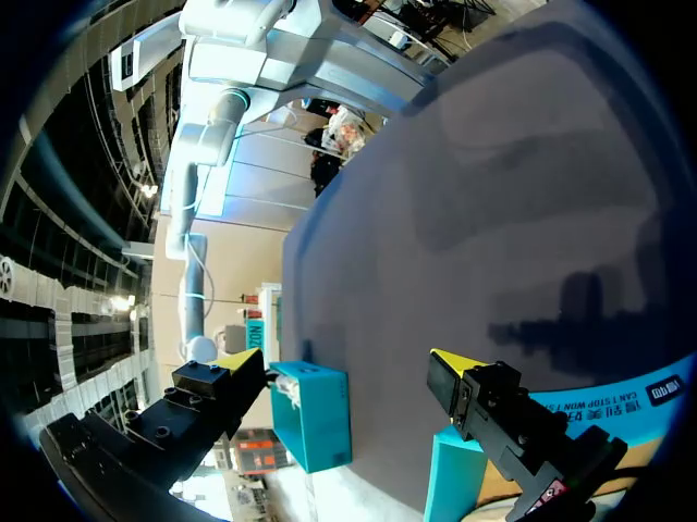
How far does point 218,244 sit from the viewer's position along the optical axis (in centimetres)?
209.7

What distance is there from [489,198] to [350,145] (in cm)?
226.6

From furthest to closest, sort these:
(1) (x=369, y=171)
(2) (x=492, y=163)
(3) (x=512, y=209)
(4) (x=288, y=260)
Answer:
(4) (x=288, y=260) > (1) (x=369, y=171) > (2) (x=492, y=163) > (3) (x=512, y=209)

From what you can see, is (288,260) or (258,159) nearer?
(288,260)

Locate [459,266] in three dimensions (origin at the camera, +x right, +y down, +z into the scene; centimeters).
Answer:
(17.9, 0.1, 33.7)

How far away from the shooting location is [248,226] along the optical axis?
228.6 cm

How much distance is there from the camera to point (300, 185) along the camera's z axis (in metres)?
2.766

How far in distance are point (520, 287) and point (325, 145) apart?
274.0cm

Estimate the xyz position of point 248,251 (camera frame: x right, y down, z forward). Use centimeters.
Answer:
(-103.1, -15.3, 226.9)

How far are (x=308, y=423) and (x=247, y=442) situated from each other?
4141 mm

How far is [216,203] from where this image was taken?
1856 mm

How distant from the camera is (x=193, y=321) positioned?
0.607 m

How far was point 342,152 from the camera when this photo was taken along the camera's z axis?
2.392 m

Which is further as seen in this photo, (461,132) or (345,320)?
(345,320)

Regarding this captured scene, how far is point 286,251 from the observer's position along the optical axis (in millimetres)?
1203

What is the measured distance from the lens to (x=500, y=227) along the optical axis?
0.276 metres

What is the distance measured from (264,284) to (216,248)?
2.231ft

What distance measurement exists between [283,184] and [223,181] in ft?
3.093

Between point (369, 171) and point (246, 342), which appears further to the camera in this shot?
point (246, 342)

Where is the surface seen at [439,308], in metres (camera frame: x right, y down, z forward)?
(0.155, 0.071, 0.361)

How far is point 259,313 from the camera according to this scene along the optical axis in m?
1.893

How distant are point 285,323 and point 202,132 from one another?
3.059ft

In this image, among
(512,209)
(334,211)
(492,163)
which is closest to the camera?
(512,209)
